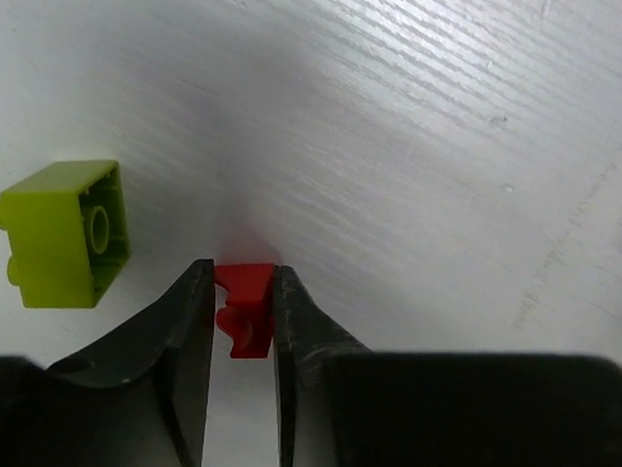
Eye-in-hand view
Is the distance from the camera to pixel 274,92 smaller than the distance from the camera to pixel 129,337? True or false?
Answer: false
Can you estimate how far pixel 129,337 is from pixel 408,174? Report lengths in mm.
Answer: around 92 mm
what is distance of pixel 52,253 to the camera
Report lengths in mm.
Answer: around 117 mm
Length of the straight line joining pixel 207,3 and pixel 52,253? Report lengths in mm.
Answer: around 75 mm
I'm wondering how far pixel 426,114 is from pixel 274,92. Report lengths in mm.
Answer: around 42 mm
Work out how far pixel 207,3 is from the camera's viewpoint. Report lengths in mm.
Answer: around 127 mm
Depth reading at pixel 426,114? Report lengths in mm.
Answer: around 141 mm
